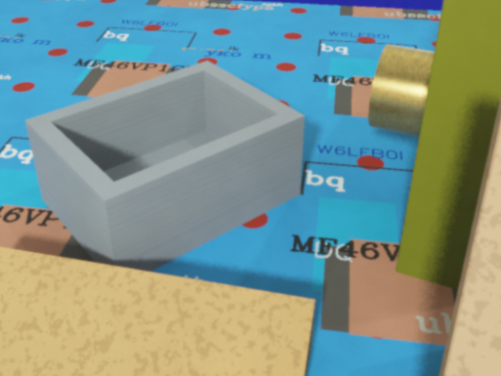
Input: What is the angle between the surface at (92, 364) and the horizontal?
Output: 26°
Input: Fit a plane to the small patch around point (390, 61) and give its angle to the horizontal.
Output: 26°
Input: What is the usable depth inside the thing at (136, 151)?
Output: 39 millimeters
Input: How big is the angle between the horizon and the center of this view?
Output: 37°
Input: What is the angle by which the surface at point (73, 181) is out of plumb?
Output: 0°
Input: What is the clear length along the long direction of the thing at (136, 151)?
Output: 90 millimeters
